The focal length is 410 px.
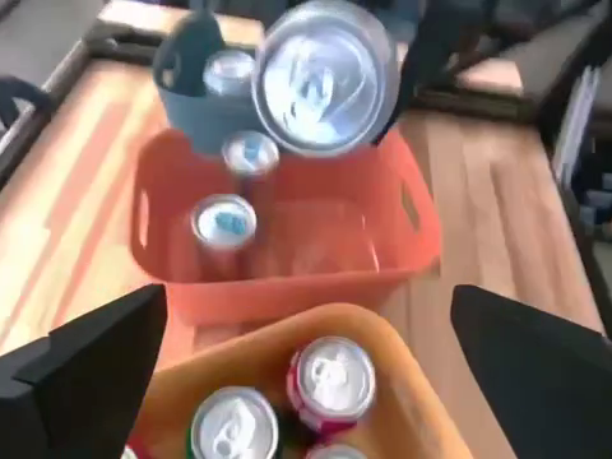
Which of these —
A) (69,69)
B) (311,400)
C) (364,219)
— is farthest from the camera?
(69,69)

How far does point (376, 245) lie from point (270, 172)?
17.5 centimetres

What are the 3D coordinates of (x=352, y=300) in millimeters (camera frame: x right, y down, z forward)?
(43, 66, 389)

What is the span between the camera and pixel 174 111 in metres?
0.460

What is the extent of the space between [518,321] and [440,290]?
41.7cm

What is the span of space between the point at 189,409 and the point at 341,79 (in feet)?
0.875

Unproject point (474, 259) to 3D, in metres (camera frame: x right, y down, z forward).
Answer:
(0.205, 0.037, 0.517)

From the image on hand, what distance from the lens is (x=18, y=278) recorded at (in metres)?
0.416

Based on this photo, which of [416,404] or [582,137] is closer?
[416,404]

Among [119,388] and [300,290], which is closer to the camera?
[119,388]

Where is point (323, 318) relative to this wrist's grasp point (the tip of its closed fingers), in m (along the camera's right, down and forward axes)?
(0.010, 0.048, 0.210)

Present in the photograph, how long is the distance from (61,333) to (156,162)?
368 mm

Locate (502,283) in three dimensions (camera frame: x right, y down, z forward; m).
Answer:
(0.231, 0.064, 0.502)

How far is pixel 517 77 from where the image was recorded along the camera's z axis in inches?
28.96

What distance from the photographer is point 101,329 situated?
74 mm

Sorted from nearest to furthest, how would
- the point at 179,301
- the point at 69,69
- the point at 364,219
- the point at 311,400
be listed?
the point at 311,400, the point at 179,301, the point at 364,219, the point at 69,69

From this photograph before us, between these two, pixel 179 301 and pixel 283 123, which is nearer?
pixel 283 123

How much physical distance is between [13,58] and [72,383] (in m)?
2.464

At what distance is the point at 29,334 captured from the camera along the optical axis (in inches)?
15.16

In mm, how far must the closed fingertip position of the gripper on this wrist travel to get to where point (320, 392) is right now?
189

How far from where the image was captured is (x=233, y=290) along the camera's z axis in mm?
335

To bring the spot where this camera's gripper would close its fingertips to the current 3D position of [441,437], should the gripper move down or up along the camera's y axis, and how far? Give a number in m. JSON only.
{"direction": "down", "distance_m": 0.124}

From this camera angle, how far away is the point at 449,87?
69.6 centimetres

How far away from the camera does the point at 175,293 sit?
1.080ft

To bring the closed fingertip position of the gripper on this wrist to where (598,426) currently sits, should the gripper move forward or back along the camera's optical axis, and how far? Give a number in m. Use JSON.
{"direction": "back", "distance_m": 0.042}

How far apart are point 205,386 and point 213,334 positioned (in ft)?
0.361

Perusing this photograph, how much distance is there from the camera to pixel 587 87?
597mm
